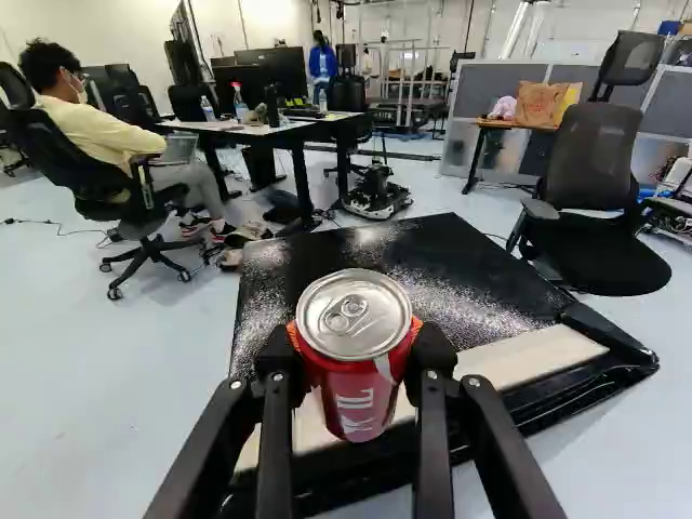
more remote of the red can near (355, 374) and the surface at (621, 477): surface at (621, 477)
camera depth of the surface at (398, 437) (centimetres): 23
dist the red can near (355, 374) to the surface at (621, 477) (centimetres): 131
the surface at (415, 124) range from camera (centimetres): 543
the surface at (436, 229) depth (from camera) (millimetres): 542
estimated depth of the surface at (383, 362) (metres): 0.13
